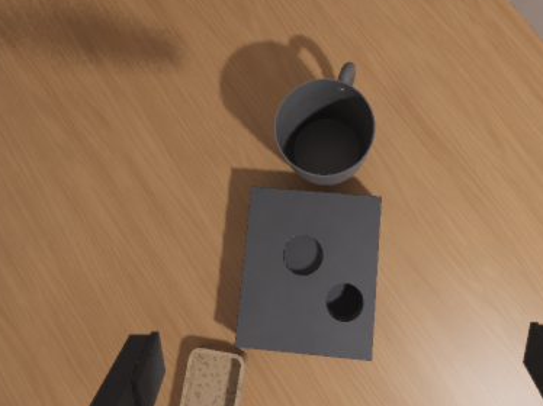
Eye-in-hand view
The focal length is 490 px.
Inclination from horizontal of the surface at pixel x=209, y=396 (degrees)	0
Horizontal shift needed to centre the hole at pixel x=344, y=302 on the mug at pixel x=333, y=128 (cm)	13
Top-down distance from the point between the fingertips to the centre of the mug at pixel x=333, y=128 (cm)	12
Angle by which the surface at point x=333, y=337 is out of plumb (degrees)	90
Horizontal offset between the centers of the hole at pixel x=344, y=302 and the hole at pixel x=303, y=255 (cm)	5
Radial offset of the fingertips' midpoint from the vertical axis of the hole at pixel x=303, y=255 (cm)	4
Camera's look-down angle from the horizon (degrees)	81
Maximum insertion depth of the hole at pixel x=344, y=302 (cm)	3
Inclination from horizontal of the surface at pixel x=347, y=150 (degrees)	0
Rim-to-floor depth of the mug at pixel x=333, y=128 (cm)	9
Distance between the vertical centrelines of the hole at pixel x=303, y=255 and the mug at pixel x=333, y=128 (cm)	10
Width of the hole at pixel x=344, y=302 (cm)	3
